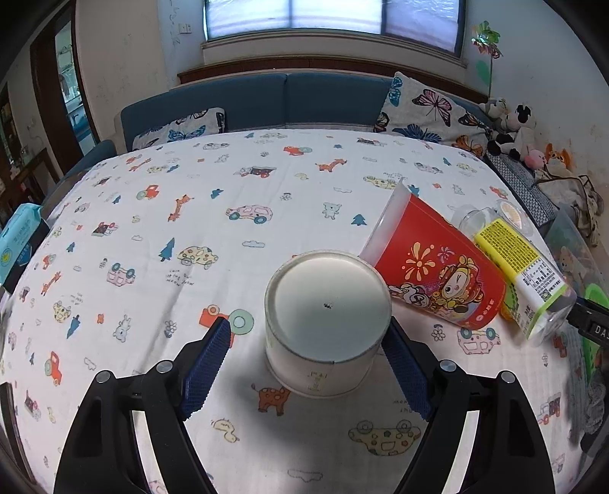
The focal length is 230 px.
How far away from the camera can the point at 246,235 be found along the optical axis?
0.228 m

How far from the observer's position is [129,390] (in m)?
0.057

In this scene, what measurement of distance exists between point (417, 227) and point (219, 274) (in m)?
0.163

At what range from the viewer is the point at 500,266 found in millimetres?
140

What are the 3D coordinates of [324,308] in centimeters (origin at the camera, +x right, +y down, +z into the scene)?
(0.9, 2.1, 9.6)

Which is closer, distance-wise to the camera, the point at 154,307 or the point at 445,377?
the point at 445,377

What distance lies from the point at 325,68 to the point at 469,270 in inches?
53.17

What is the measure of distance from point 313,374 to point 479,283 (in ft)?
0.403

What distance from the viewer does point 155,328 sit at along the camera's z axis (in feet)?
0.539

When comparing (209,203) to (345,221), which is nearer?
(345,221)

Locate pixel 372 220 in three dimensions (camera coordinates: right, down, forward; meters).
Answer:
(0.073, -0.041, 0.242)

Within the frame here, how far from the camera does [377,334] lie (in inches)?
3.46

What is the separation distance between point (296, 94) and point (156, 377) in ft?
3.845

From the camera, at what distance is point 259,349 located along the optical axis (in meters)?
0.158

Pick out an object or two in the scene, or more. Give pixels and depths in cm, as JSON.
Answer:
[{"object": "upturned white paper cup", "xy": [327, 323], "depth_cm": 9.2}]

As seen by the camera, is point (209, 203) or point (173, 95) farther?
point (173, 95)

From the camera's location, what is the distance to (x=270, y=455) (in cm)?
11.0

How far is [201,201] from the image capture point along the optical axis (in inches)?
10.46
